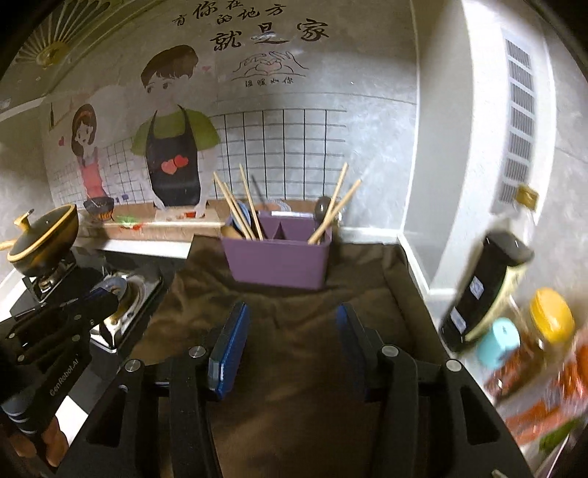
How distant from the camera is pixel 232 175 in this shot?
46.6cm

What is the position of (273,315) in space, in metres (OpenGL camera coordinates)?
(-0.031, -0.107, -0.356)

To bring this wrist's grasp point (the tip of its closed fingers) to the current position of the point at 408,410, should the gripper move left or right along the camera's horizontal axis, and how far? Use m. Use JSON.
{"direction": "right", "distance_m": 0.031}

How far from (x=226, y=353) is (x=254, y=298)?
1.025 feet

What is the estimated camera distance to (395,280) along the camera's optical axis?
14.35 inches

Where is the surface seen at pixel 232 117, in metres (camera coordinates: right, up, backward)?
(-0.123, 0.270, -0.393)

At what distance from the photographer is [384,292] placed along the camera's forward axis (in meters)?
0.376

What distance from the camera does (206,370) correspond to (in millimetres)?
68

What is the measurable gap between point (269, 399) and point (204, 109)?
530 millimetres

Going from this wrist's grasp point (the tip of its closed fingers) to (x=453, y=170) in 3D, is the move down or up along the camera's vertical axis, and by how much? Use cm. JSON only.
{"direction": "up", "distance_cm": 14.8}

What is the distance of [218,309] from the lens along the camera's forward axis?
1.198 ft

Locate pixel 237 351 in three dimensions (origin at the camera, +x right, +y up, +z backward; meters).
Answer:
(-0.024, -0.044, -0.089)

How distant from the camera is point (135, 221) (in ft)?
1.864

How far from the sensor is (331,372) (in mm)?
270

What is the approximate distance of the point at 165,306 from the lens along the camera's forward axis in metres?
0.357

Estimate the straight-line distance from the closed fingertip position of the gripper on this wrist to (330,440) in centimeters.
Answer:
19.6

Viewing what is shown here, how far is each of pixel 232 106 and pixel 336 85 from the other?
8.27 inches

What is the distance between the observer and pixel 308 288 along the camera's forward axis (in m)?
0.410

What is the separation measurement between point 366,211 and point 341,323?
1.333ft

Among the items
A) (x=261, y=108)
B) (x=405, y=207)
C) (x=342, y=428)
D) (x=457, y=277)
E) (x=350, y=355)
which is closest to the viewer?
(x=350, y=355)

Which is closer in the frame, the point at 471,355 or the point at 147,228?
the point at 471,355

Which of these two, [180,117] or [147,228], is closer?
[180,117]

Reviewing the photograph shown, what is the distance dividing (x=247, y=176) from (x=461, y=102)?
0.427m

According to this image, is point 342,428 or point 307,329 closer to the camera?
point 342,428

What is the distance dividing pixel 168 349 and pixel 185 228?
34.3cm

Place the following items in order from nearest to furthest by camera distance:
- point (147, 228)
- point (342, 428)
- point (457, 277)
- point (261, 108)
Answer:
1. point (342, 428)
2. point (457, 277)
3. point (261, 108)
4. point (147, 228)

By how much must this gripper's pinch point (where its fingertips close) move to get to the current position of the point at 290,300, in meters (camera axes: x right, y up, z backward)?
(-0.005, -0.050, -0.251)
